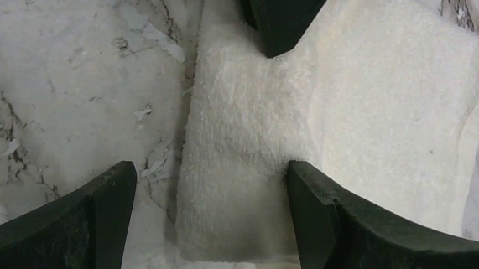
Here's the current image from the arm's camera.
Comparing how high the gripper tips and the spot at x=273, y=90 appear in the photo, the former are lower.
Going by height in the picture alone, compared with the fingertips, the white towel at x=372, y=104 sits higher.
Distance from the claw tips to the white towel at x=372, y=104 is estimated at 10.9 cm.
